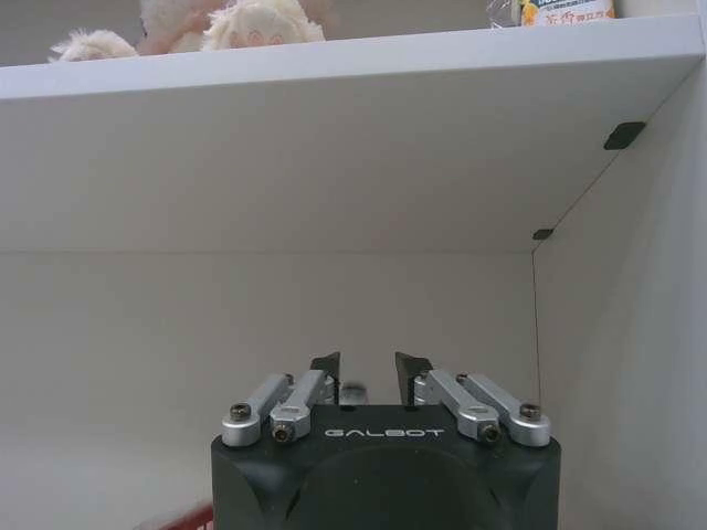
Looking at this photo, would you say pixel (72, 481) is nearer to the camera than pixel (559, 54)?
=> no
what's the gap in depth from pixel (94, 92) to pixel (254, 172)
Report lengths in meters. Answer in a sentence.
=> Relative to pixel (94, 92), pixel (254, 172) is further back by 0.061 meters.
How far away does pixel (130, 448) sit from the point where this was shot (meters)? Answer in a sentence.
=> Relative to the camera, pixel (130, 448) sits at a depth of 0.380 meters.
